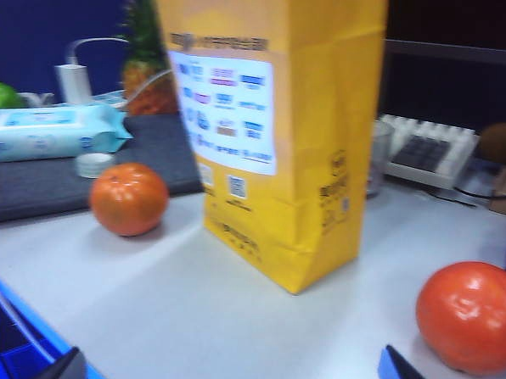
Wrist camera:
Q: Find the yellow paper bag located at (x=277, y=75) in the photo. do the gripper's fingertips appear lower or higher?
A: Lower.
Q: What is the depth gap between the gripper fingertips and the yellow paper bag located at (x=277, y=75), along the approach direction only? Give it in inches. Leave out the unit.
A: 8.2
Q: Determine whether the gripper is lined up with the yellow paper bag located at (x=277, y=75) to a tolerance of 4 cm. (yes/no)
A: Yes.
